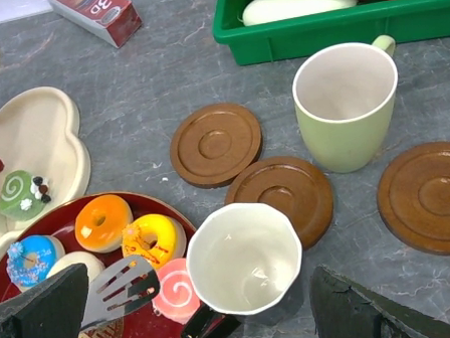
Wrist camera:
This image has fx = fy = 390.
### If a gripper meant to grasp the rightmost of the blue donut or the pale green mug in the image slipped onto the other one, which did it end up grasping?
The blue donut

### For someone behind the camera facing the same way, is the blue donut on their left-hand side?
Yes

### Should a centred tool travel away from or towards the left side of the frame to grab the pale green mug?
Away from

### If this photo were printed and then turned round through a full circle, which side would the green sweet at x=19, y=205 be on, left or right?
Left

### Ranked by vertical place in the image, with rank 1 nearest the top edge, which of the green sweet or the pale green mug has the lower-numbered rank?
The pale green mug

